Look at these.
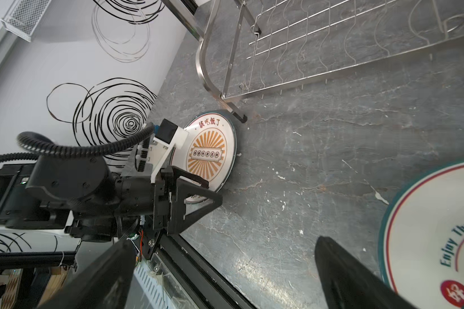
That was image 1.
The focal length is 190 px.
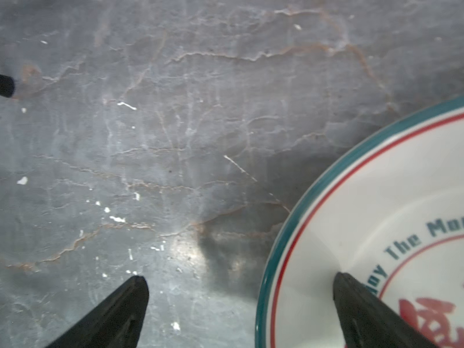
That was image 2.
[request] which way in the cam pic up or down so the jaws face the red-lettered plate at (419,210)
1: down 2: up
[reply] 2
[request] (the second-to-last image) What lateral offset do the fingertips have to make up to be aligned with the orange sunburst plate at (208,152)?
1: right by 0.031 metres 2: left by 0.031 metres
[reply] 2
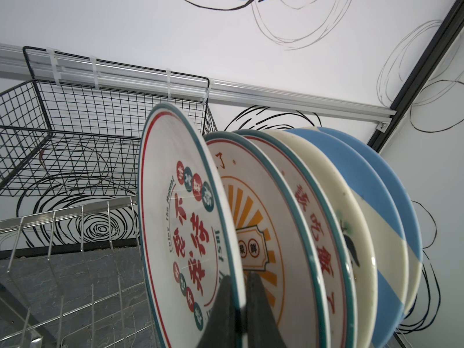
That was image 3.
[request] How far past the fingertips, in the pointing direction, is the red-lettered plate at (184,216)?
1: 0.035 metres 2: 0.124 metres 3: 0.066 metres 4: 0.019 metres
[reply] 3
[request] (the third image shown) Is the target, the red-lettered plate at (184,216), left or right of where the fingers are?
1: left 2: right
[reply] 1
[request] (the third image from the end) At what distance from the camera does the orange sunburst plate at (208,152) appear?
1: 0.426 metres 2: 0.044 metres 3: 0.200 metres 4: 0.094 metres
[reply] 1
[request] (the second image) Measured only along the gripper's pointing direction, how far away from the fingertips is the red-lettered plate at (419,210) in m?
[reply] 0.007 metres
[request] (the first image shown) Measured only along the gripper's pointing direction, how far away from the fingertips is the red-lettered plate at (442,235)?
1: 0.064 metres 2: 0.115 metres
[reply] 1
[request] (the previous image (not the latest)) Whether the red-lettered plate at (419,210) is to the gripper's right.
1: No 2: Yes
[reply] 2
